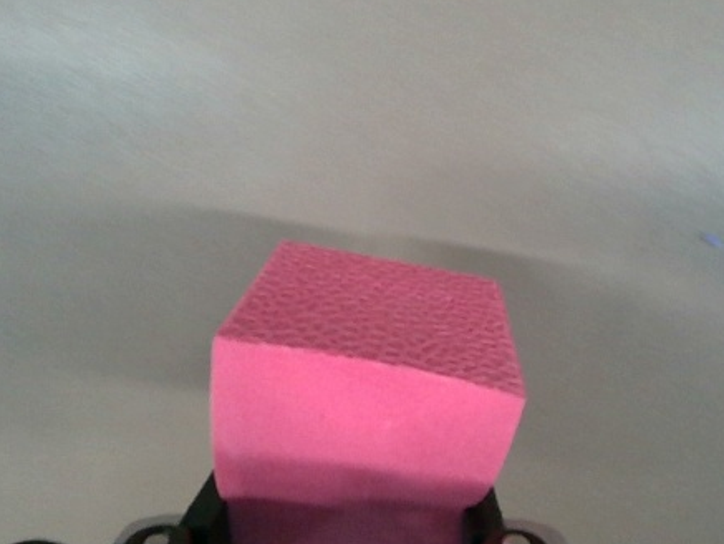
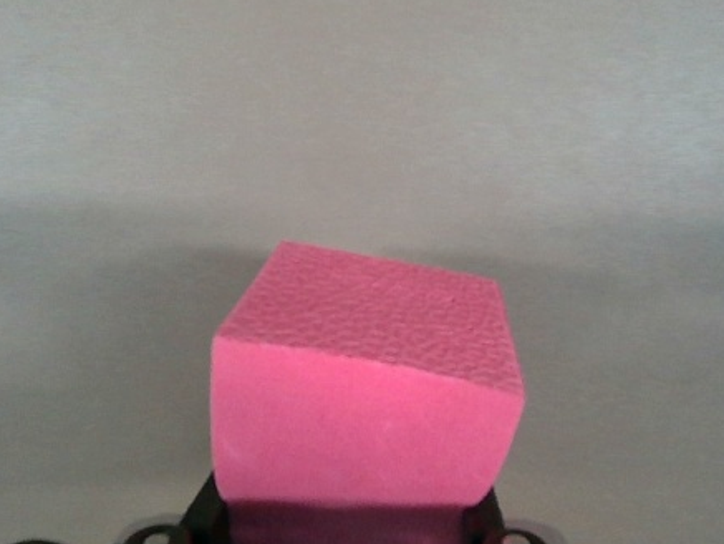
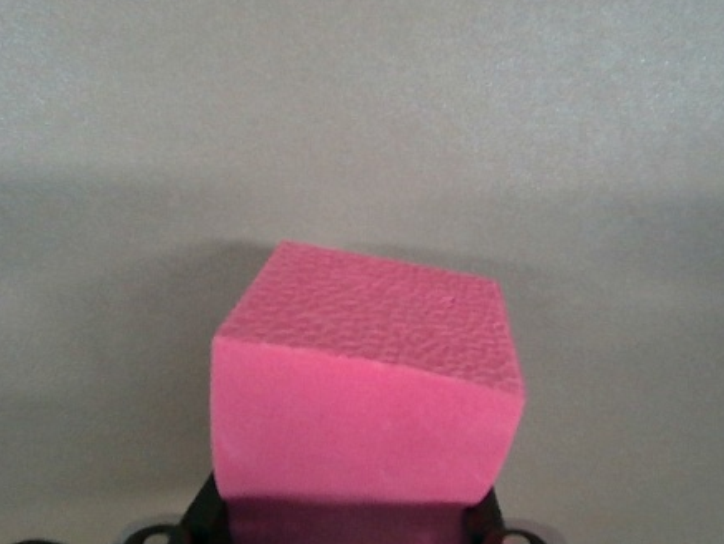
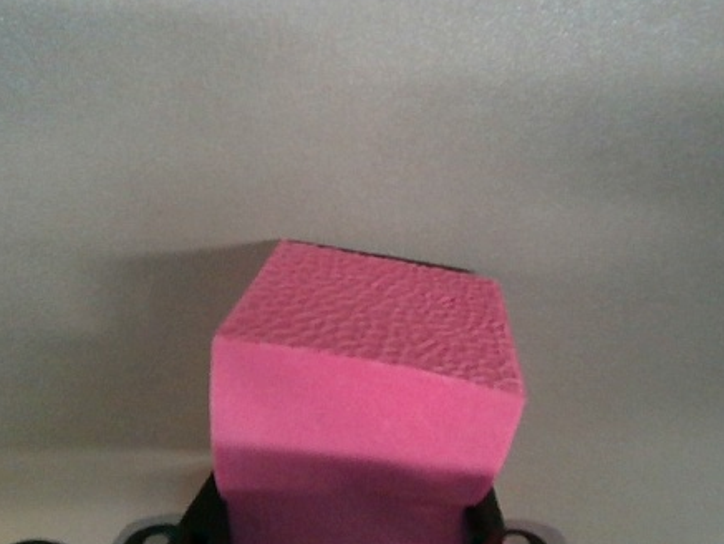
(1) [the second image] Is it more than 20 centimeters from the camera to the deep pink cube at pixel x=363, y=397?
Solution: No
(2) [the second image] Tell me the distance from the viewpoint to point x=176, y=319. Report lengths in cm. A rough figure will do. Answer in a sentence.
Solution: I'd estimate 25 centimeters.
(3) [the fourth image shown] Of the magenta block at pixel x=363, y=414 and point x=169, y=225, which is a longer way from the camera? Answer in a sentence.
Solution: Point x=169, y=225 is farther.
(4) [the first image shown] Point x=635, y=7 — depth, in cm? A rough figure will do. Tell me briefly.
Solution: Estimated at 23 centimeters.
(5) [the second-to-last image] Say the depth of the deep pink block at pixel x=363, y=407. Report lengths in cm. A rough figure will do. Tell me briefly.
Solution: Close to 13 centimeters.
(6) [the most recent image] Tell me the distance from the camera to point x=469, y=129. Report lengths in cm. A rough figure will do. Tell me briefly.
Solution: Roughly 16 centimeters.
